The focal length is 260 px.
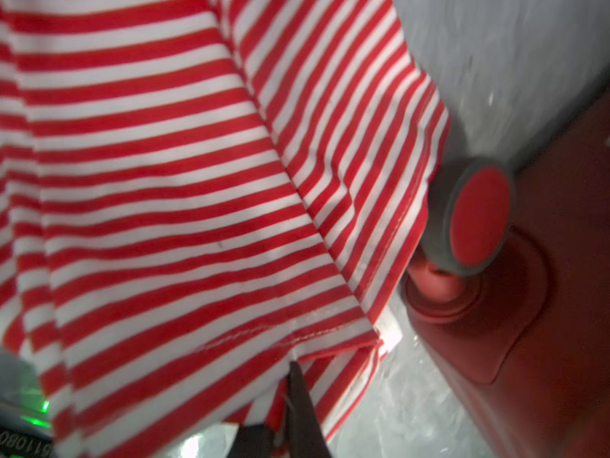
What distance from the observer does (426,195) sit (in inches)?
5.11

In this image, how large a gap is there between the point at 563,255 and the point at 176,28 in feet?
0.67

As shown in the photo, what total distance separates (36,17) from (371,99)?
124mm

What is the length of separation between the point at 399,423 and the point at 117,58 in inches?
13.24

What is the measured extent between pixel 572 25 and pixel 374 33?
0.16 meters

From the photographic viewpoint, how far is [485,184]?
0.431 feet

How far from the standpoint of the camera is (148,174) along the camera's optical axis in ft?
0.29

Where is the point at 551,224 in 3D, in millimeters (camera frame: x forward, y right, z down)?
(158, 138, -2)

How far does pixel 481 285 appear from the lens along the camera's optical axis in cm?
16.1

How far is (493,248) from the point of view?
5.79 inches

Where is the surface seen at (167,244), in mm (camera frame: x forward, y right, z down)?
(86, -49, 5)

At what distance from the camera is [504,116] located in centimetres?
18.7

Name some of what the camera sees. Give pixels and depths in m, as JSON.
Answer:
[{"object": "red-and-white striped cloth", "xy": [167, 178], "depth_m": 0.090}, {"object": "red caster wheel", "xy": [478, 216], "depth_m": 0.136}]

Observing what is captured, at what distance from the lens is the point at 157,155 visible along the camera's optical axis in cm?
8.9

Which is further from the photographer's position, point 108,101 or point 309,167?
point 309,167

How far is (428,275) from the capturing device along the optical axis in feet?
0.50

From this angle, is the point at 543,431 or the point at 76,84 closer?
the point at 76,84

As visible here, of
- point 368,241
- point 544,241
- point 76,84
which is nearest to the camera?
point 76,84
